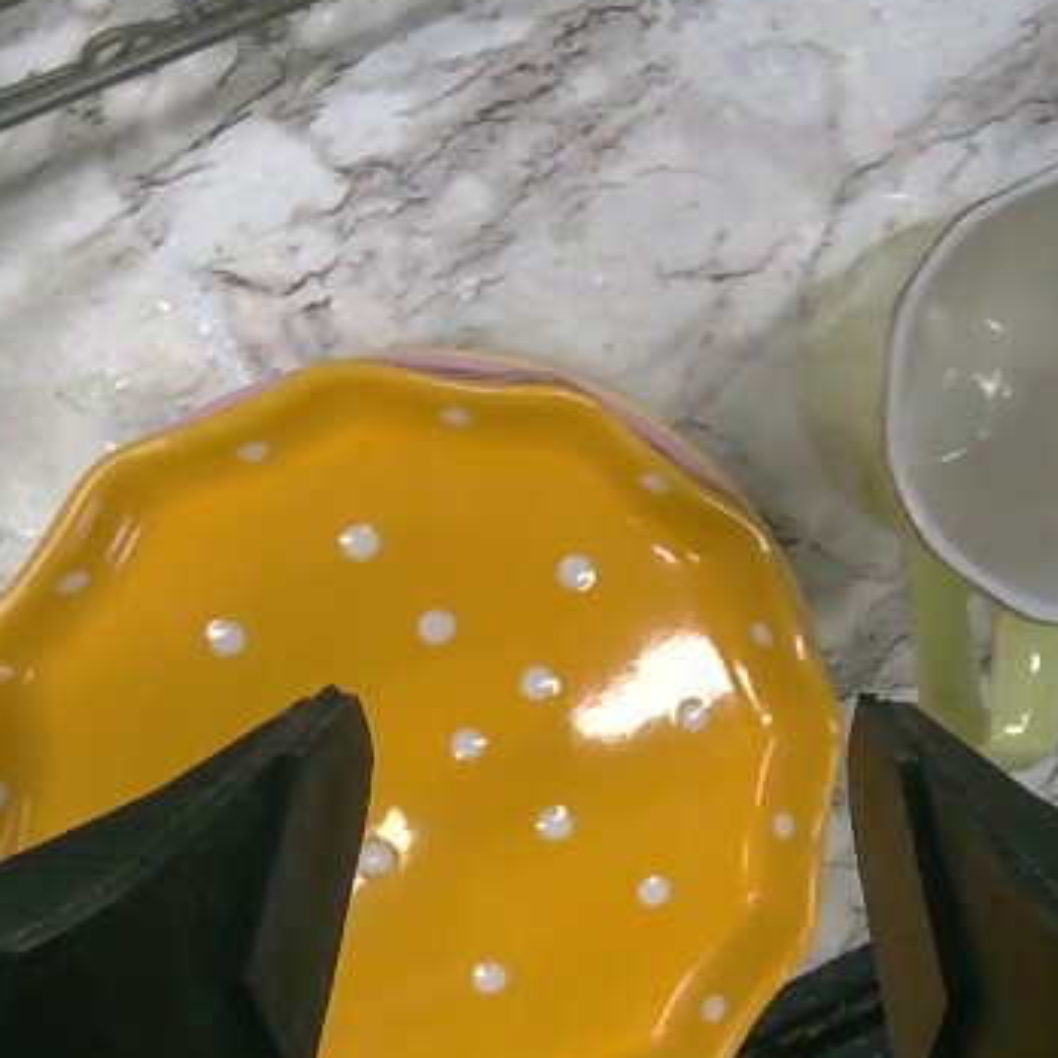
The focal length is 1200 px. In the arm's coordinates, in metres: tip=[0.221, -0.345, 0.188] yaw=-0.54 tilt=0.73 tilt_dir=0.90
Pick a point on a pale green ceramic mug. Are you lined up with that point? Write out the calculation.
Pale green ceramic mug: pixel (1053, 378)
Going straight down, the gripper lands at: (565, 577)
Error right in the picture: about 0.100 m
Error up in the picture: about 0.045 m
Picture right, in the arm's axes = (cos(yaw), sin(yaw)) = (cos(-0.54), sin(-0.54)) = (0.858, -0.514)
Picture up, in the arm's axes = (-sin(yaw), cos(yaw)) = (0.514, 0.858)
Move = error right * picture right + error up * picture up = 0.100 * (0.858, -0.514) + 0.045 * (0.514, 0.858) = (0.109, -0.013) m
New position = tip + move = (0.221, -0.345) + (0.109, -0.013) = (0.330, -0.358) m
Distance to move = sqrt(0.109^2 + (-0.013)^2) = 0.110 m
Lined up (within 0.02 m)? 0.110 >= 0.02, so no
